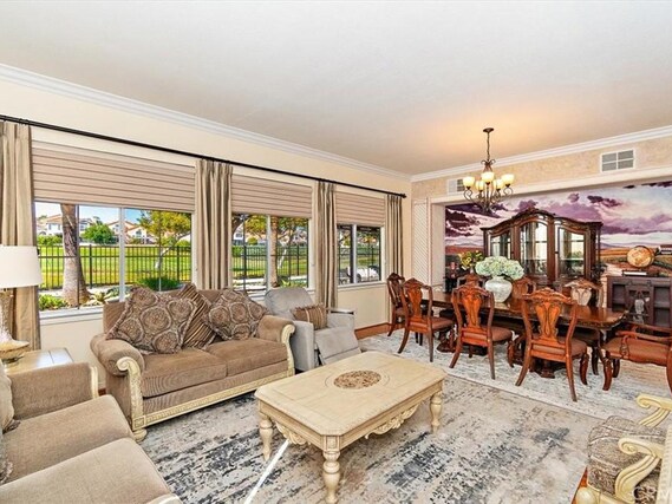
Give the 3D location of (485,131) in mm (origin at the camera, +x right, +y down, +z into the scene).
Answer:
(1856, -1491, 4246)

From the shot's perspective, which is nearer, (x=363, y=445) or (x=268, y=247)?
(x=363, y=445)

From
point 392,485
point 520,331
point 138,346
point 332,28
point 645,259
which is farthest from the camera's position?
point 645,259

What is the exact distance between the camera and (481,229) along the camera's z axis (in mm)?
6621

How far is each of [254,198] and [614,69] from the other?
12.6 ft

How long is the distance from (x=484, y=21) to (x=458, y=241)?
5279 mm

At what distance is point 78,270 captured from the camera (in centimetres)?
339

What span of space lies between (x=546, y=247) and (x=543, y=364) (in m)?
2.71

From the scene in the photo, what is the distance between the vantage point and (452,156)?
5.40 meters

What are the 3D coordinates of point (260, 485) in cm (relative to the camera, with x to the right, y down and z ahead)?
(-44, 136, 200)

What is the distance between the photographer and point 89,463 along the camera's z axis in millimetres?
1439

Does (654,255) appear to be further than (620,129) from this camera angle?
Yes

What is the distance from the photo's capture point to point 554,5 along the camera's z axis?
2100 millimetres

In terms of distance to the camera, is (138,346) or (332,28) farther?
(138,346)

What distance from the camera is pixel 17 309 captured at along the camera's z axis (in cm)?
290

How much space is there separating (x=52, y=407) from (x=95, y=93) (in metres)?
2.77

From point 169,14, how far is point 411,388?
2916 millimetres

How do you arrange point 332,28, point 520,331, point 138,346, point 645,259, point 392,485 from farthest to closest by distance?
point 645,259 > point 520,331 > point 138,346 > point 332,28 > point 392,485

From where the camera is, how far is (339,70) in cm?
287

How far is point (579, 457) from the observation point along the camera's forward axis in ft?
7.40

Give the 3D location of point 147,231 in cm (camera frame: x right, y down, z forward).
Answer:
(-207, -22, 378)

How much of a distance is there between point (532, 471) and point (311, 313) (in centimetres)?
250

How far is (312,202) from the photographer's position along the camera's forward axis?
5214 mm
